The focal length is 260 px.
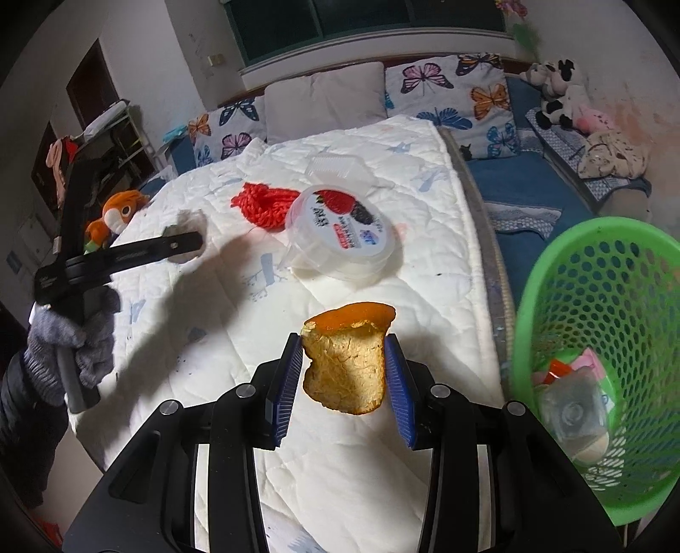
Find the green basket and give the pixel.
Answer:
[595, 297]

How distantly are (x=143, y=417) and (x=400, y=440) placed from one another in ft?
0.750

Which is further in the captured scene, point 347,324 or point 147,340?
point 147,340

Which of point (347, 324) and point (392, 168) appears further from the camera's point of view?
point (392, 168)

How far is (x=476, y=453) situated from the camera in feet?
0.157

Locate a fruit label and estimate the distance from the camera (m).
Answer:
(340, 229), 0.197 m

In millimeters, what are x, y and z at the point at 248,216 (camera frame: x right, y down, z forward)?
(-105, -65, 279)

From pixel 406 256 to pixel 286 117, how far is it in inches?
43.84

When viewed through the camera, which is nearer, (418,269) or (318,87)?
(418,269)

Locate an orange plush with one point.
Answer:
(114,212)

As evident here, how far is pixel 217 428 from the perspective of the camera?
0.186 feet

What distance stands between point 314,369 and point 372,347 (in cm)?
2.7

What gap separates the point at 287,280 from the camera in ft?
0.779

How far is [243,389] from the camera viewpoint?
0.075 m

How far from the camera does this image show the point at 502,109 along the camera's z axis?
78.4 centimetres

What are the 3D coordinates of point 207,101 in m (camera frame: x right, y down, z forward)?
(-0.873, -1.119, 1.256)

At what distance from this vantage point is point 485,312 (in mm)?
169

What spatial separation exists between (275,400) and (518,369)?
151 mm

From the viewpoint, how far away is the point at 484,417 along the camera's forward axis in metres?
0.066

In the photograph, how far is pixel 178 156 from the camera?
4.461 ft
